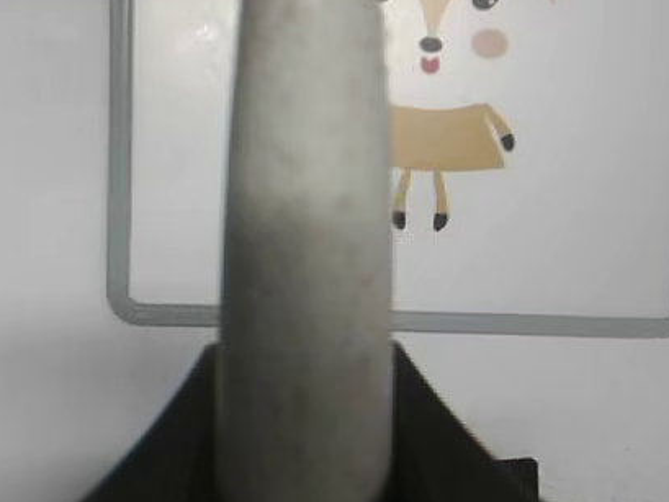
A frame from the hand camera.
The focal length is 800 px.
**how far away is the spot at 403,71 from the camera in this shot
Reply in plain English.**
The z-distance from the camera to the spot at 403,71 is 30.0 cm.

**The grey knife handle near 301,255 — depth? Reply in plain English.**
The camera is separated from the grey knife handle near 301,255 by 8.4 cm.

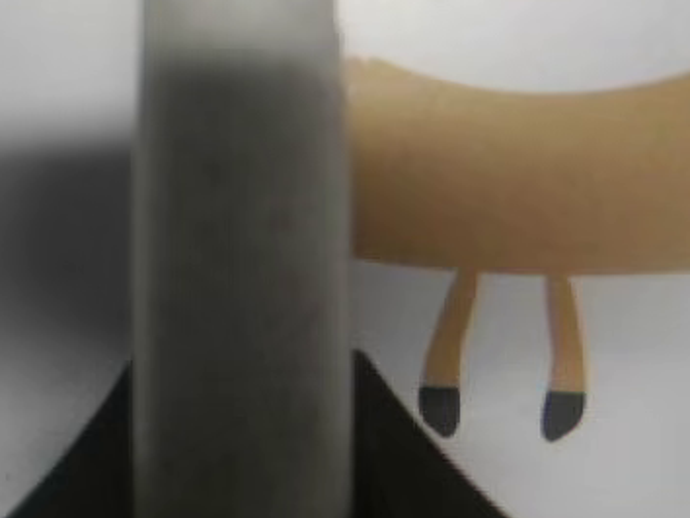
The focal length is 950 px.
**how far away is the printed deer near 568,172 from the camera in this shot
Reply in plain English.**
The z-distance from the camera to the printed deer near 568,172 is 12.6 cm.

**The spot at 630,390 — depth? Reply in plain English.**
The camera is separated from the spot at 630,390 by 13.3 cm.

